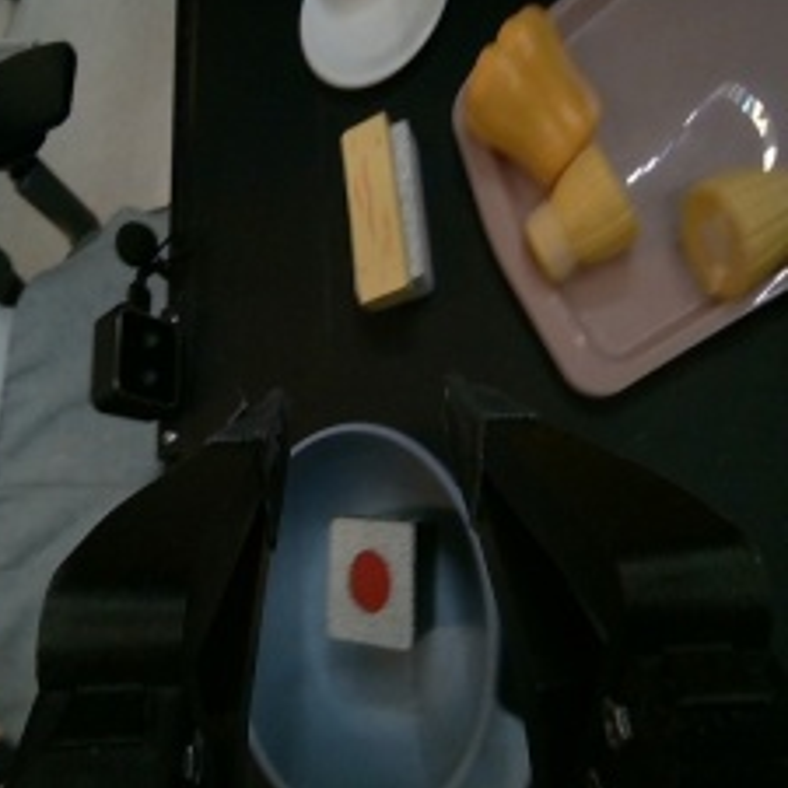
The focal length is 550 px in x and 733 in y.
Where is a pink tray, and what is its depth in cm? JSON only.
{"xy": [705, 162], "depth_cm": 25.1}
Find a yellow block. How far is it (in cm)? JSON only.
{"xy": [379, 211], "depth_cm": 29.0}
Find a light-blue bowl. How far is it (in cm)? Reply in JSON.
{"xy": [299, 653], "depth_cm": 27.5}
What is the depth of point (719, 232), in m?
0.220
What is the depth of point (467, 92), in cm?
27.2
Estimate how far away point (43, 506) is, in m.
0.530
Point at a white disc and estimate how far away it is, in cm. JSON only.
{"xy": [369, 1], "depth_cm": 35.3}
